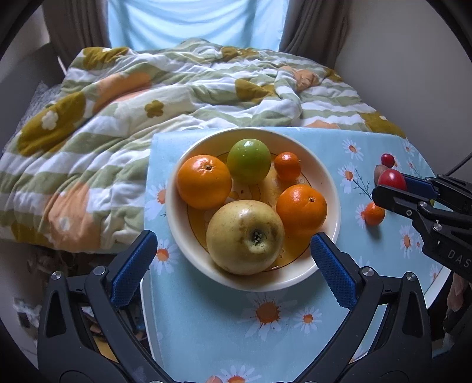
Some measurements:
Judging by the image, how wide do you think the green fruit seen at (x=250, y=160) is? [m]
0.049 m
i need the depth for the green apple seen at (x=244, y=233)
[m]
0.134 m
I want to know how far the red tomato seen at (x=391, y=177) is from the camera. [m]
0.111 m
How far is the green fruit seen at (x=250, y=160) from me, looking through this camera? [m]
0.192 m
